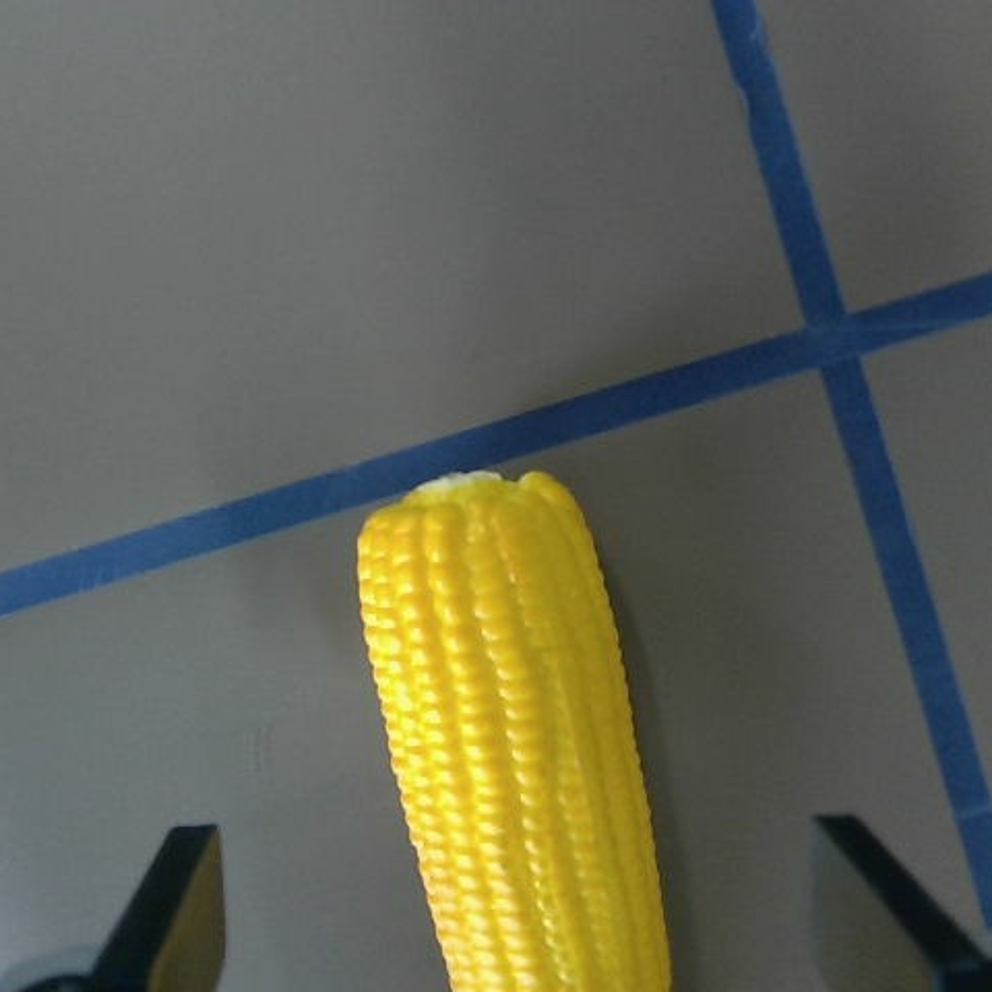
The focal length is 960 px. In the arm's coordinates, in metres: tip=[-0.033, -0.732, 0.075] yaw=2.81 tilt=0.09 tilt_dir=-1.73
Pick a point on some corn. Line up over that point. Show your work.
Corn: pixel (517, 726)
Going straight down, the gripper lands at: (497, 792)
Error right in the picture: about 0.004 m
Error up in the picture: about 0.013 m
Picture right, in the arm's axes = (cos(yaw), sin(yaw)) = (cos(2.81), sin(2.81)) = (-0.946, 0.326)
Picture up, in the arm's axes = (-sin(yaw), cos(yaw)) = (-0.326, -0.946)
Move = error right * picture right + error up * picture up = 0.004 * (-0.946, 0.326) + 0.013 * (-0.326, -0.946) = (-0.008, -0.011) m
New position = tip + move = (-0.033, -0.732) + (-0.008, -0.011) = (-0.041, -0.743) m
Distance to move = sqrt((-0.008)^2 + (-0.011)^2) = 0.014 m
Lined up to begin with (within 0.02 m)? 0.014 < 0.02, so yes
